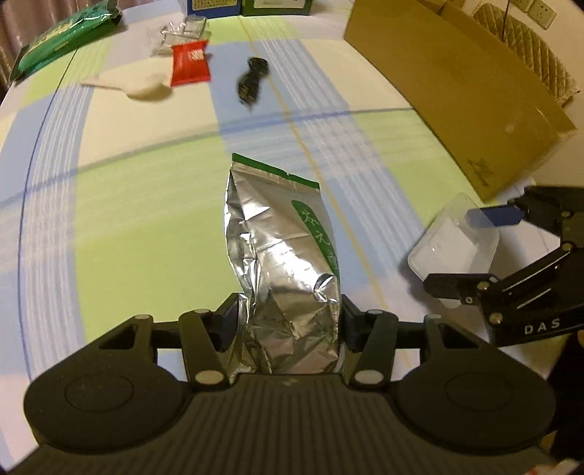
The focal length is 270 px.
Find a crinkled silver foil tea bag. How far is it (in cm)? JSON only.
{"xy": [278, 230], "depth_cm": 13.9}
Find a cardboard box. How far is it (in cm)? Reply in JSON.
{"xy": [491, 113], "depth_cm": 20.5}
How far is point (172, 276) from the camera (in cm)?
17.8
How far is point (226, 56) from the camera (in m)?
0.290
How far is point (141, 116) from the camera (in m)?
0.231
